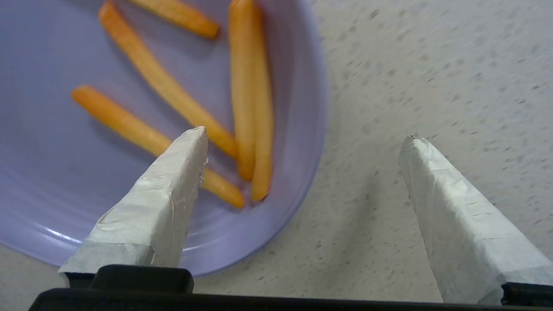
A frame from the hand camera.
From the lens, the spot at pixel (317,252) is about 18.8 cm away.
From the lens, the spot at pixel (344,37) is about 12.4 cm away.
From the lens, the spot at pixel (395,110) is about 13.8 cm away.
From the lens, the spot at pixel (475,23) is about 11.7 cm away.
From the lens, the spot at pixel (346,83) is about 13.3 cm away.
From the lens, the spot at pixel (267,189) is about 15.4 cm away.
